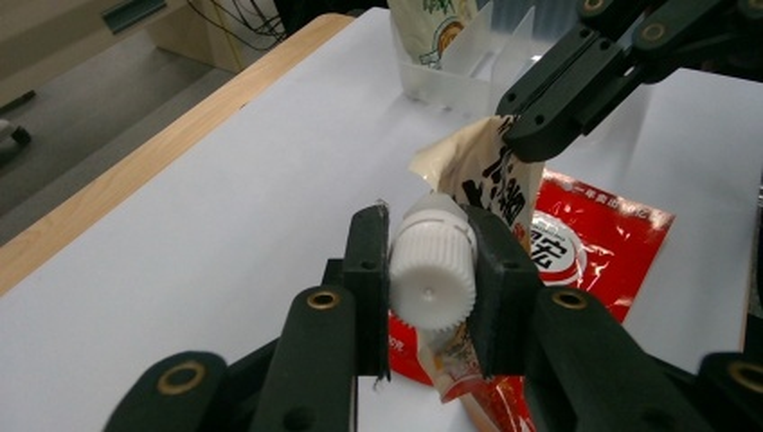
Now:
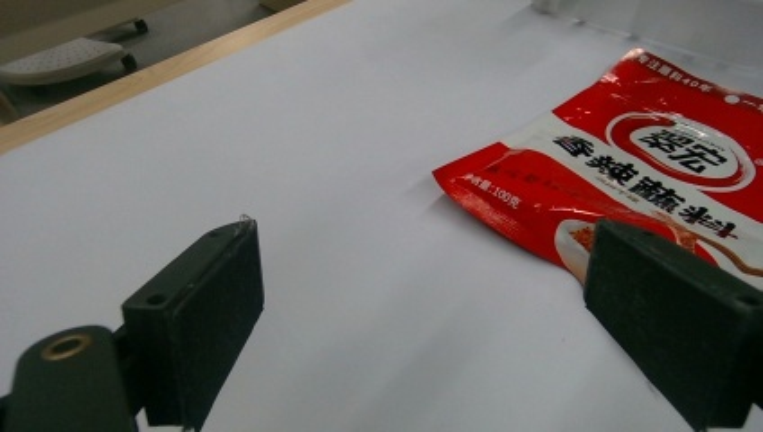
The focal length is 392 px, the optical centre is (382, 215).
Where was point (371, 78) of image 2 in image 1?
[268, 206]
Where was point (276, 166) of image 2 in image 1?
[193, 330]
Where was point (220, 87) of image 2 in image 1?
[125, 241]
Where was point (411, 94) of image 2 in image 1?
[306, 220]
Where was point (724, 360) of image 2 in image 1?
on the gripper
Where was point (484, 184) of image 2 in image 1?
hidden
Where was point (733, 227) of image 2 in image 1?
hidden
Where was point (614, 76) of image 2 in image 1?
hidden
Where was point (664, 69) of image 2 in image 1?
hidden
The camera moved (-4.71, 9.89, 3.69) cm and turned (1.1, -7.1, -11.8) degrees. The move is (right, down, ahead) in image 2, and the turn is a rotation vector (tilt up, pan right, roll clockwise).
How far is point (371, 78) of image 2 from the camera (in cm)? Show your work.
Match in image 1: (268, 206)
Lens distortion: small
Corrected for the turn = (268, 206) rotated by (-1.1, 7.1, 11.8) degrees = (322, 196)
Shift in y = 196 - 78 = 118 px
Pixels from centre = 196 - 215 = -19 px
Depth = (focal length · move down - pixels from centre · move ahead) / shift = (392 · 9.89 - (-19) · 3.69) / 118 = (3876.88 - (-70.11)) / 118 = 3946.99 / 118 = 33.4 cm
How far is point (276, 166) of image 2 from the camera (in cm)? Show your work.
Match in image 1: (193, 330)
Lens distortion: small
Corrected for the turn = (193, 330) rotated by (-1.1, 7.1, 11.8) degrees = (230, 297)
Shift in y = 297 - 166 = 131 px
Pixels from centre = 297 - 215 = 82 px
Depth = (focal length · move down - pixels from centre · move ahead) / shift = (392 · 9.89 - 82 · 3.69) / 131 = (3876.88 - 302.58) / 131 = 3574.3 / 131 = 27.3 cm
